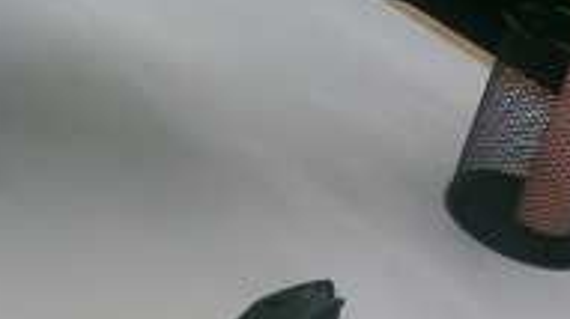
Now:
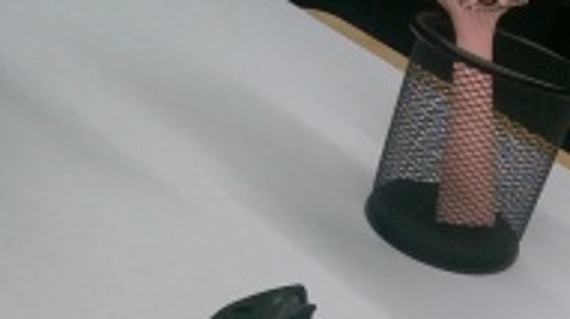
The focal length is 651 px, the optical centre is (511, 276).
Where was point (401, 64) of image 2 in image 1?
[479, 54]
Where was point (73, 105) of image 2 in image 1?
[167, 87]
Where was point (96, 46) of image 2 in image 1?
[188, 29]
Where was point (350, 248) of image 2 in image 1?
[432, 238]
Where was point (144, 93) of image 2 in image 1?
[233, 77]
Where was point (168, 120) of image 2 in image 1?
[256, 104]
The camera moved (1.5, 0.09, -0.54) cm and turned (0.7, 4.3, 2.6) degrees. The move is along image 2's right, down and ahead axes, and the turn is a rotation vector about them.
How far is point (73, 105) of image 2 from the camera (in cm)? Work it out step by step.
Same point in image 1: (167, 87)
Lens distortion: too large to triangulate
Depth by eye ≈ 31.1 cm
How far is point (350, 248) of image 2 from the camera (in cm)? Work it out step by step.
Same point in image 1: (432, 238)
Lens distortion: small
With the camera's turn undone = (432, 238) rotated by (-0.7, -4.3, -2.6) degrees = (380, 250)
Parallax in x = 380 - 350 = 30 px
Pixels from centre = 380 - 511 = -131 px
Depth = (focal length · move right - pixels from centre · move ahead) / parallax = (651 · 1.5 - (-131) · (-0.54)) / 30 = (976.5 - 70.74) / 30 = 905.76 / 30 = 30.2 cm
